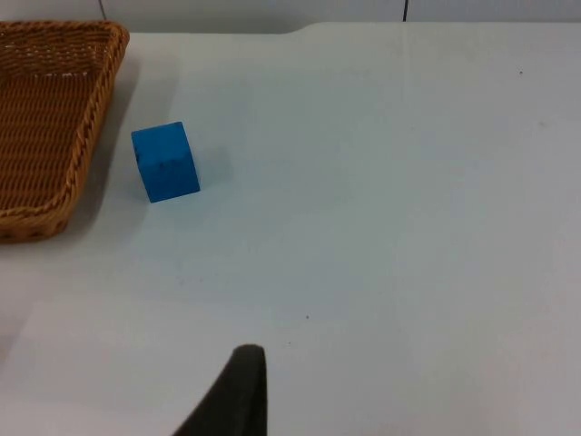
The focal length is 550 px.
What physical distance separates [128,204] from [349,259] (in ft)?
0.717

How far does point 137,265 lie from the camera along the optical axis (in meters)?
0.484

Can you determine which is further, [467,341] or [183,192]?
[183,192]

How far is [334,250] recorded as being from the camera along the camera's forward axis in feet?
1.596

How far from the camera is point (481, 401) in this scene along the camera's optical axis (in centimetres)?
39.5

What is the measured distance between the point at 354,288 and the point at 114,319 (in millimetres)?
197

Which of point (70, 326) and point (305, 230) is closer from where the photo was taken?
point (70, 326)

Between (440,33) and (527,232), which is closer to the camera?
(527,232)

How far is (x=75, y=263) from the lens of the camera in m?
0.488

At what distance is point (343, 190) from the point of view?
53.2 cm

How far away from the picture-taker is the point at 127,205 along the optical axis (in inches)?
20.86

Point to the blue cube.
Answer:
(165, 163)

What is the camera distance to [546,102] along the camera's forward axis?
0.606m

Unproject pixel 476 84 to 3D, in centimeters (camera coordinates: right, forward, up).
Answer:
(21.1, 63.0, 17.0)

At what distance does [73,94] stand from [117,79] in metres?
0.062

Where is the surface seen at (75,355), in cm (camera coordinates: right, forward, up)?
(-16.5, 43.0, -9.4)

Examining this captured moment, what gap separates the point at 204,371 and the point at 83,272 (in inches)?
5.83

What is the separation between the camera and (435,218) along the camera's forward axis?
50.6 cm
